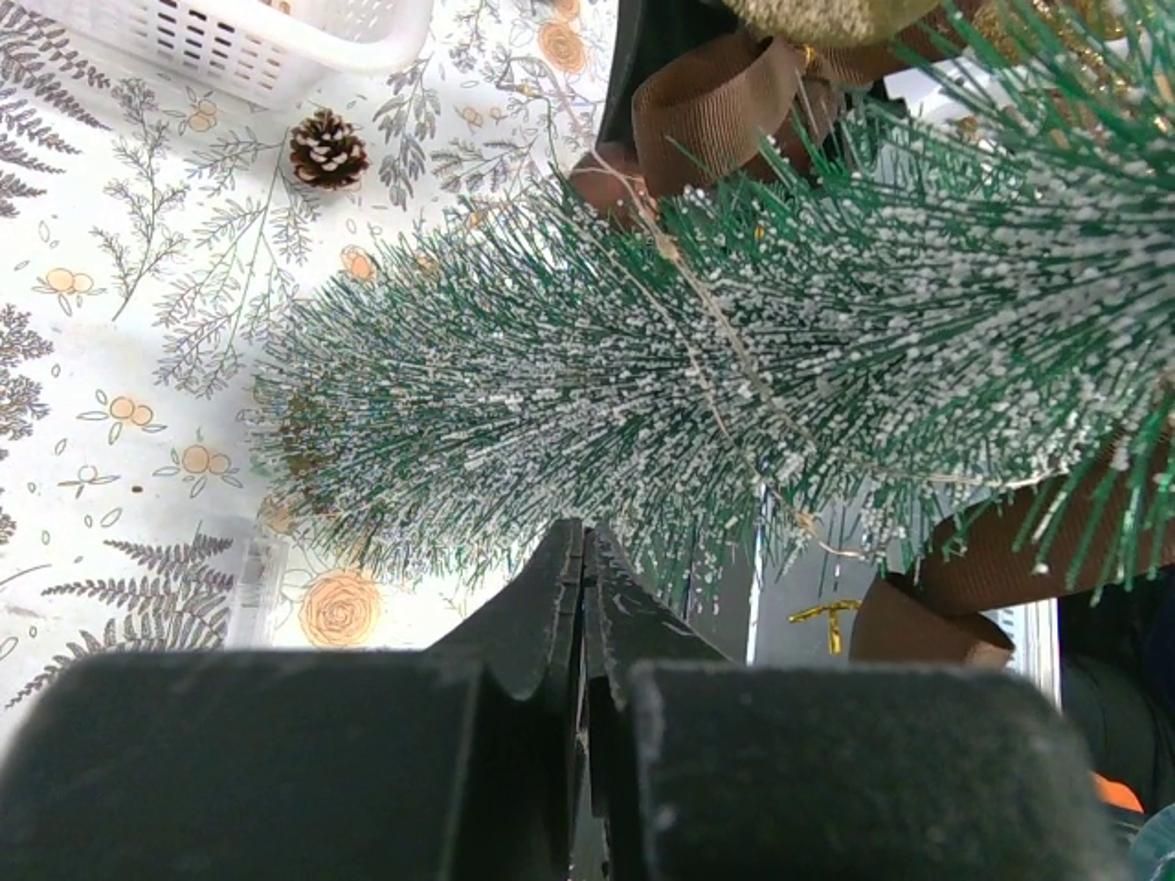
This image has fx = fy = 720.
Planning a pinch grasp: is the pine cone narrower than the 5 centimetres finger gap? Reply YES or NO.

YES

How far does the basket lie from the point of view of this shot? (in centimetres)

roughly 32 centimetres

How far off is the pine cone from whoever took this picture? (in centimetres)

roughly 36 centimetres

